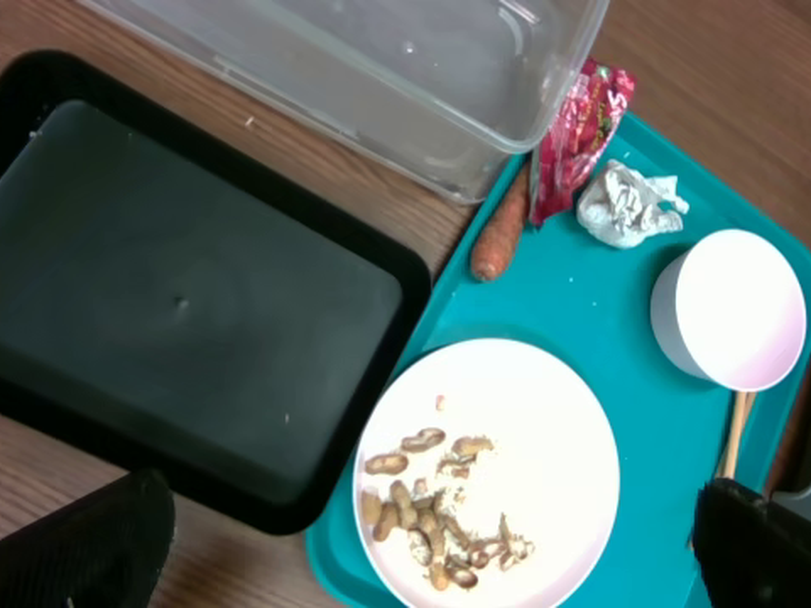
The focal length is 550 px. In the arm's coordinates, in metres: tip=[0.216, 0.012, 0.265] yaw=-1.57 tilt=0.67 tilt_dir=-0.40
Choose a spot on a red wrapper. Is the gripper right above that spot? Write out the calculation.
Red wrapper: at (566, 154)
Spot straight below the gripper: (307, 418)
Gap right in the picture ~ 0.175 m
Gap up in the picture ~ 0.190 m
Picture right, in the arm's axes = (cos(yaw), sin(yaw)) = (cos(-1.57), sin(-1.57)) = (0.001, -1.000)
Picture up, in the arm's axes = (-sin(yaw), cos(yaw)) = (1.000, 0.001)
Move = gap right * picture right + gap up * picture up = 0.175 * (0.001, -1.000) + 0.190 * (1.000, 0.001) = (0.190, -0.175) m
New position = tip + move = (0.216, 0.012) + (0.190, -0.175) = (0.406, -0.163) m
Distance to move = sqrt(0.190**2 + (-0.175)**2) = 0.258 m
Lined up (within 0.02 m)? 0.258 >= 0.02, so no
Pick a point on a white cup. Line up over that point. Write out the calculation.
White cup: at (729, 304)
Spot straight below the gripper: (307, 418)
Gap right in the picture ~ 0.324 m
Gap up in the picture ~ 0.088 m
Picture right, in the arm's axes = (cos(yaw), sin(yaw)) = (cos(-1.57), sin(-1.57)) = (0.001, -1.000)
Picture up, in the arm's axes = (-sin(yaw), cos(yaw)) = (1.000, 0.001)
Move = gap right * picture right + gap up * picture up = 0.324 * (0.001, -1.000) + 0.088 * (1.000, 0.001) = (0.088, -0.324) m
New position = tip + move = (0.216, 0.012) + (0.088, -0.324) = (0.304, -0.312) m
Distance to move = sqrt(0.088**2 + (-0.324)**2) = 0.336 m
Already lined up (within 0.02 m)? 0.336 >= 0.02, so no
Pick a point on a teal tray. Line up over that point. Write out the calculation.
Teal tray: at (566, 301)
Spot straight below the gripper: (307, 418)
Gap right in the picture ~ 0.187 m
Gap up in the picture ~ 0.085 m
Picture right, in the arm's axes = (cos(yaw), sin(yaw)) = (cos(-1.57), sin(-1.57)) = (0.001, -1.000)
Picture up, in the arm's axes = (-sin(yaw), cos(yaw)) = (1.000, 0.001)
Move = gap right * picture right + gap up * picture up = 0.187 * (0.001, -1.000) + 0.085 * (1.000, 0.001) = (0.085, -0.187) m
New position = tip + move = (0.216, 0.012) + (0.085, -0.187) = (0.301, -0.175) m
Distance to move = sqrt(0.085**2 + (-0.187)**2) = 0.205 m
Already lined up (within 0.02 m)? 0.205 >= 0.02, so no
